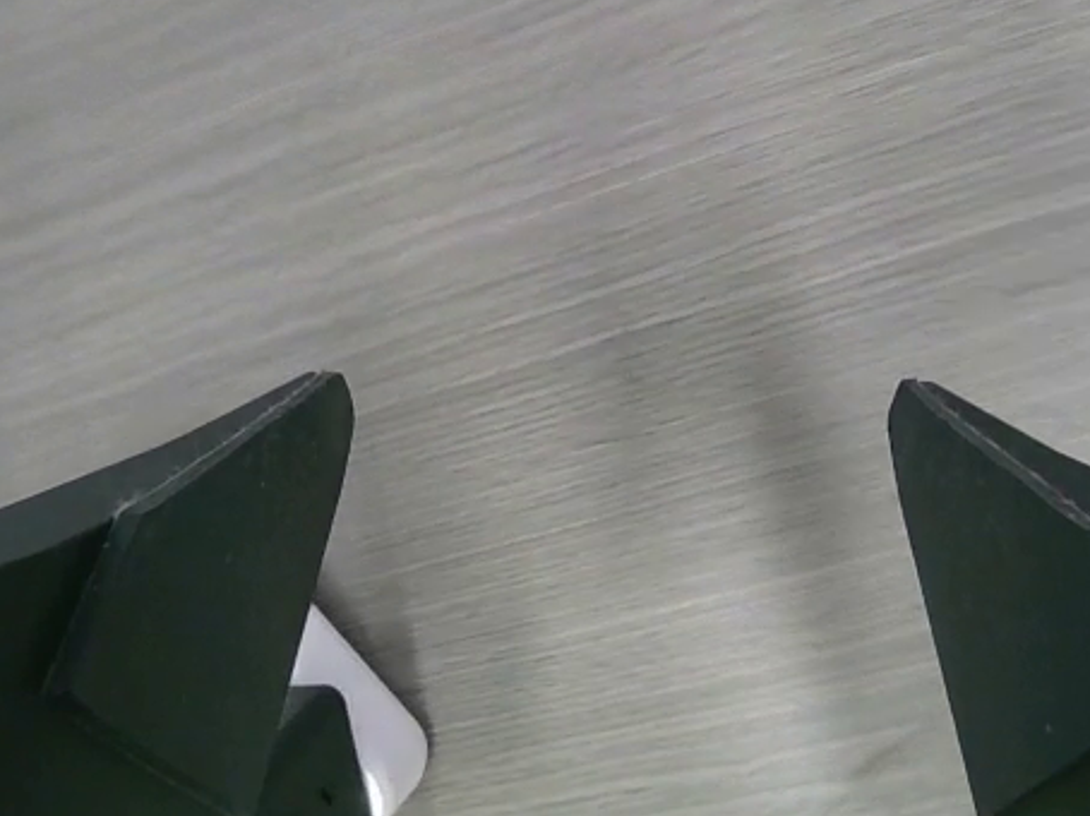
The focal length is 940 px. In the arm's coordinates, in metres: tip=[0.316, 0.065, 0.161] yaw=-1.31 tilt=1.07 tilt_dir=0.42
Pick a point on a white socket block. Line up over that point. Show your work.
White socket block: pixel (385, 733)
Going straight down, the gripper lands at: (748, 427)
Gap right in the picture: about -0.112 m
Gap up in the picture: about -0.093 m
Picture right, in the arm's axes = (cos(yaw), sin(yaw)) = (cos(-1.31), sin(-1.31)) = (0.258, -0.966)
Picture up, in the arm's axes = (-sin(yaw), cos(yaw)) = (0.966, 0.258)
Move = gap right * picture right + gap up * picture up = -0.112 * (0.258, -0.966) + (-0.093) * (0.966, 0.258) = (-0.119, 0.084) m
Target = tip + move = (0.316, 0.065) + (-0.119, 0.084) = (0.197, 0.149) m
Length of the move = sqrt((-0.119)^2 + 0.084^2) = 0.146 m
Lined up before the move (within 0.02 m)? 0.146 >= 0.02, so no
